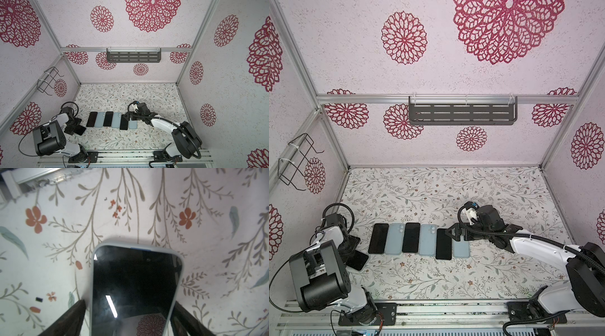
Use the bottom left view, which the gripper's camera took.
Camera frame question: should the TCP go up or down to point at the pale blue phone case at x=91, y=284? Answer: Up.
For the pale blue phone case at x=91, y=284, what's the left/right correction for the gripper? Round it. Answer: Left by 3 cm.
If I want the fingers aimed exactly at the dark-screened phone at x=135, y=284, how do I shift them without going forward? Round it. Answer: Right by 1 cm, then up by 3 cm.
